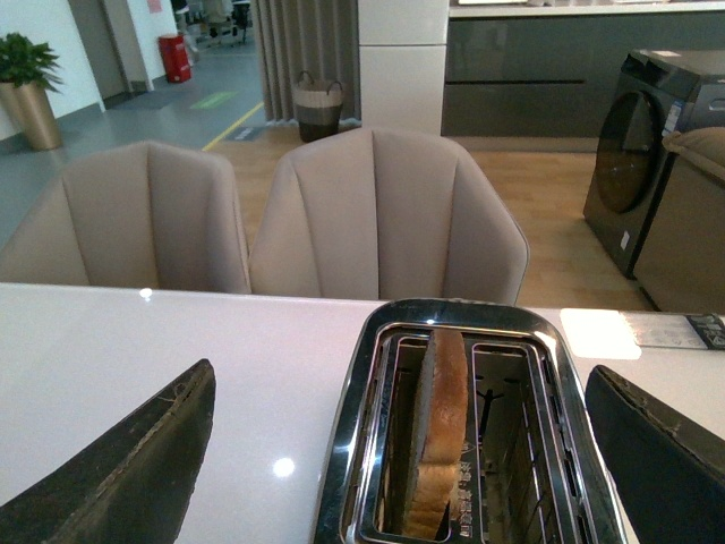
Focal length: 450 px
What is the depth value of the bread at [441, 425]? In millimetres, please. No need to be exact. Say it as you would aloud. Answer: two hundred twenty millimetres
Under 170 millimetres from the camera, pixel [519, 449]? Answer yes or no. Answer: no
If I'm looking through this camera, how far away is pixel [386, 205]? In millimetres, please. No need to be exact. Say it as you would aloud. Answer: eight hundred sixty-nine millimetres
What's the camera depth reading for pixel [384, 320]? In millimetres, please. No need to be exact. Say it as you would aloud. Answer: three hundred fifty millimetres
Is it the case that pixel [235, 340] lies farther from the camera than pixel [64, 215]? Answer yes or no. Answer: no
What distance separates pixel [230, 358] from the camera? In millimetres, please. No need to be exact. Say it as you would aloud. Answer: six hundred five millimetres
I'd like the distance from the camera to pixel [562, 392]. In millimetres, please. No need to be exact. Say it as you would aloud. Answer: two hundred eighty-four millimetres
